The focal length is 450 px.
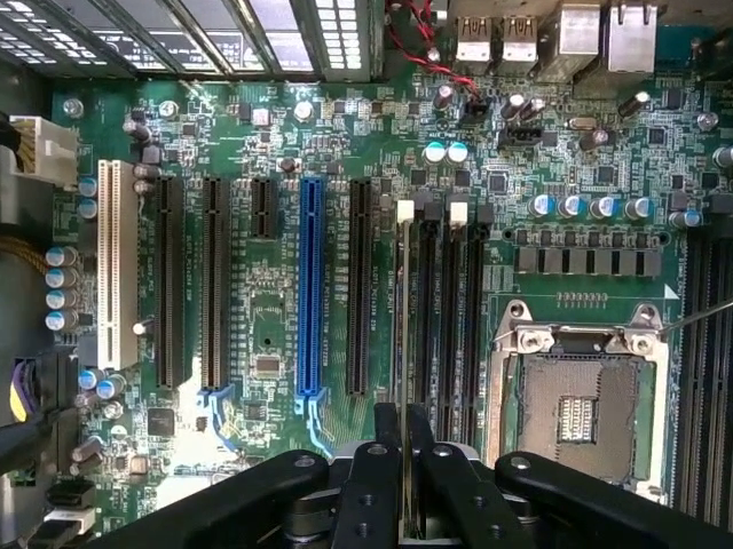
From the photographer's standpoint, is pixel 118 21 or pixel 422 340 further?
pixel 422 340

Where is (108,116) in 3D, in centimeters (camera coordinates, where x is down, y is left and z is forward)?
(-7.1, 11.2, 19.4)

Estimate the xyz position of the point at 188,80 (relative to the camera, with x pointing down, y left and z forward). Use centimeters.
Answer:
(-8.6, 7.7, 19.3)

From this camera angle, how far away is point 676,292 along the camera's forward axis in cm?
19.2

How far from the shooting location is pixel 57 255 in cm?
18.8

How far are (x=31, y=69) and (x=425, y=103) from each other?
16.5 cm

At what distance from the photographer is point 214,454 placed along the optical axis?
0.656 ft

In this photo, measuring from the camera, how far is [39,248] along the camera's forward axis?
0.19 m

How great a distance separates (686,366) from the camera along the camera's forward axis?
193 millimetres

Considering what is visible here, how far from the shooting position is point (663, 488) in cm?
19.5

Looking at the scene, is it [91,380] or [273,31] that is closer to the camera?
[273,31]

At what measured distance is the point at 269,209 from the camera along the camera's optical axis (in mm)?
185

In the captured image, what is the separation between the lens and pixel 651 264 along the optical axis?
0.19m

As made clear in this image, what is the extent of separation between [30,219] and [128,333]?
0.06m

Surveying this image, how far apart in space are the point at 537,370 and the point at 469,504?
0.12 meters

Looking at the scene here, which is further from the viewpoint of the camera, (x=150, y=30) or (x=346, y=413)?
(x=346, y=413)

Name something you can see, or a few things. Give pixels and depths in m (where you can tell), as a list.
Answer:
- empty processor socket (578, 400): 0.194 m
- ram (403, 343)
- green motherboard (275, 332): 0.197 m

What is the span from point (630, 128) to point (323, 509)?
0.627 ft
